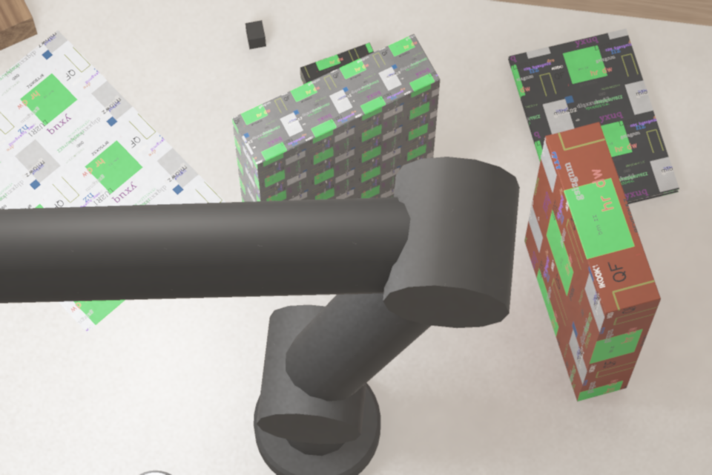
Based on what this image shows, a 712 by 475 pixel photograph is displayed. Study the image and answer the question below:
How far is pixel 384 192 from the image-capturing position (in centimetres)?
244.5

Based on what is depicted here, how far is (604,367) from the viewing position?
2.335 metres

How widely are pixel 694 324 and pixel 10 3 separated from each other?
0.835 meters

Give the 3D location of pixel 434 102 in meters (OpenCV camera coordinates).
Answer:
(0.078, -0.135, 2.284)

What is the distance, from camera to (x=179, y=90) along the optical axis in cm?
255.8

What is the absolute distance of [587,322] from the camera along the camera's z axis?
225.7 cm

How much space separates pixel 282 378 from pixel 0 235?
427mm

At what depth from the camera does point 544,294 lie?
245.9 cm

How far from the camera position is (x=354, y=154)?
2302mm

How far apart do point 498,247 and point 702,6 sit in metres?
1.664

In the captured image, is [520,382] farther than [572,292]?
Yes

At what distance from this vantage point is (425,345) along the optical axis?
8.048 ft

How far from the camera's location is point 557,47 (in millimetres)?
2568

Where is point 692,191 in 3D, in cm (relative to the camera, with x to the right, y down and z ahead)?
(37.1, -5.1, 251.7)

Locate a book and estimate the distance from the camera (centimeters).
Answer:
[595, 96], 254.7 centimeters

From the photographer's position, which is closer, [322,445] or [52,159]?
[322,445]

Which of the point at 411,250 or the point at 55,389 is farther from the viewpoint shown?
the point at 55,389

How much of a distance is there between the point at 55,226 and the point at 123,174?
0.670 metres
